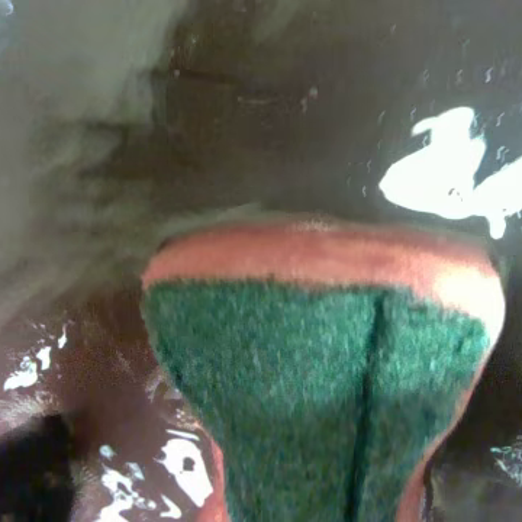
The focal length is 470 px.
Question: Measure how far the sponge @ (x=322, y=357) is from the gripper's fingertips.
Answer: Close to 3.1 cm.

